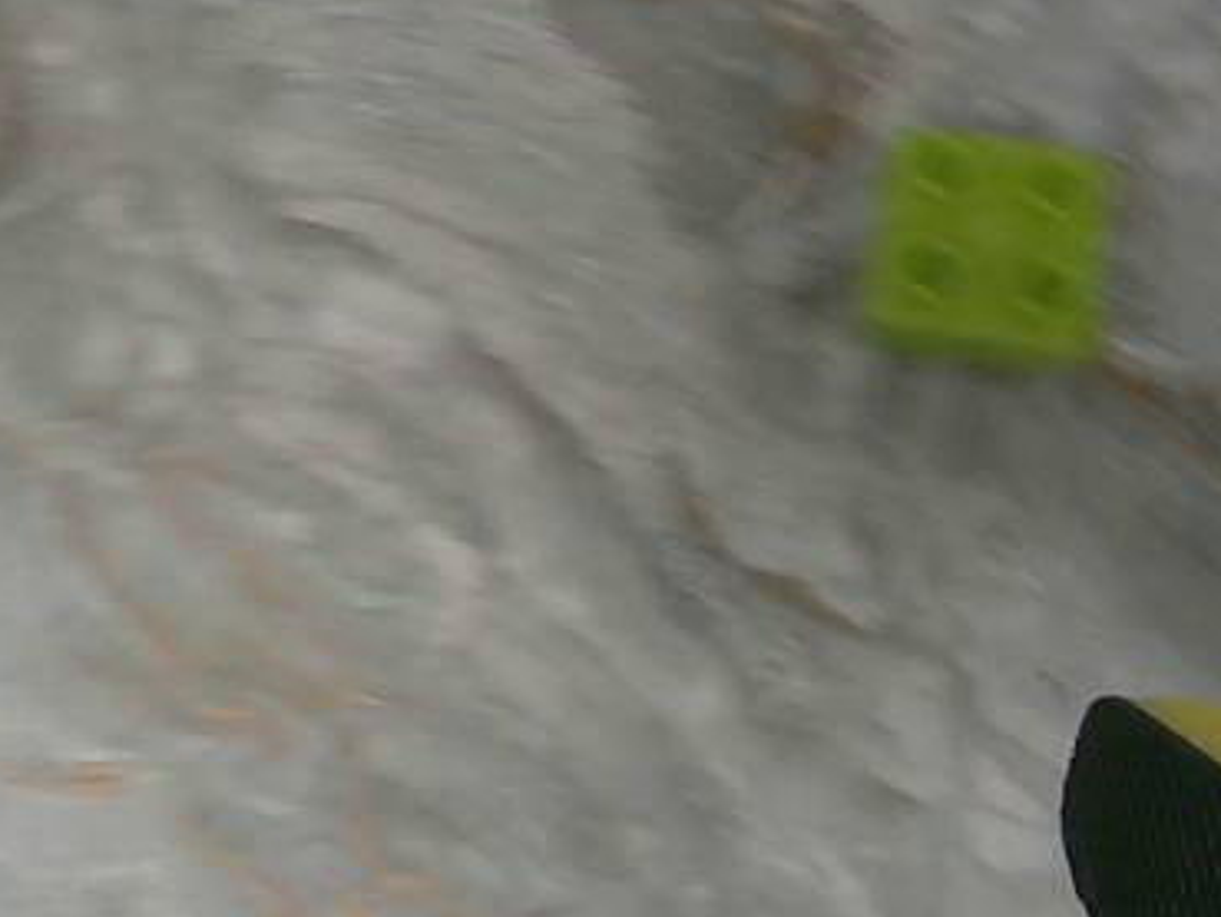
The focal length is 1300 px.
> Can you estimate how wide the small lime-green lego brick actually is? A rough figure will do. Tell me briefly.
31 millimetres wide.
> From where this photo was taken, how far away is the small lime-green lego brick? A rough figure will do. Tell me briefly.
The small lime-green lego brick sits about 193 millimetres away.
